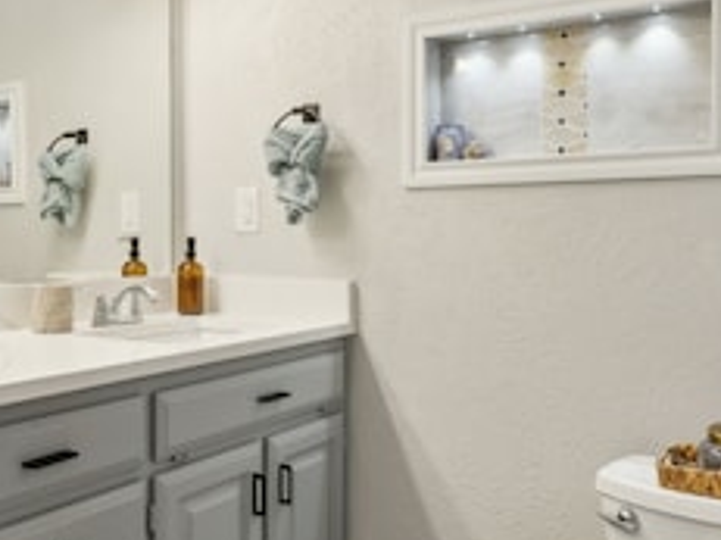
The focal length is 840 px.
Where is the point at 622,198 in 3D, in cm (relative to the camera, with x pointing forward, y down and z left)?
(179, -15, -53)

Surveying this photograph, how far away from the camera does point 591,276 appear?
182 centimetres

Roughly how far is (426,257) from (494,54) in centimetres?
50

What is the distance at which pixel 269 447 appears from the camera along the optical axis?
1.82 m

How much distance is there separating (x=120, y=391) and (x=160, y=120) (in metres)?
1.04

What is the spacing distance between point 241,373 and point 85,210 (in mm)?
701

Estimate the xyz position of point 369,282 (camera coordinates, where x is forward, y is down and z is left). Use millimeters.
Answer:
(2079, 30, -14)

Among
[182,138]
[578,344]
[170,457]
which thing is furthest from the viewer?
[182,138]

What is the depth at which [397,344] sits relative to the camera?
2050 mm

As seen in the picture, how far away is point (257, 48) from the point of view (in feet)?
7.23

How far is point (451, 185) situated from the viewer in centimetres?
196

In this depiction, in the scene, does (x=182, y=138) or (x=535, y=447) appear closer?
(x=535, y=447)

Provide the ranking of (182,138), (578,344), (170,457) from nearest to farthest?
(170,457)
(578,344)
(182,138)

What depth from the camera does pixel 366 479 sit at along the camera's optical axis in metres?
2.11

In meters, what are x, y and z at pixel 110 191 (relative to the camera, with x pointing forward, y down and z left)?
(2.17, -0.21, 0.67)

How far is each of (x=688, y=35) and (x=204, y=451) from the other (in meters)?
1.31

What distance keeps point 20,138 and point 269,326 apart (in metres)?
0.74

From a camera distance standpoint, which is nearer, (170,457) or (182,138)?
(170,457)

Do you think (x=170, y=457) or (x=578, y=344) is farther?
(x=578, y=344)

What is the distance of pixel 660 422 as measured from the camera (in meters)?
1.76

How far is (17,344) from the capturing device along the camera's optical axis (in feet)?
5.59

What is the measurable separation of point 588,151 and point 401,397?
28.2 inches

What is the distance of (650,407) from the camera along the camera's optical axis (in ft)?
5.81
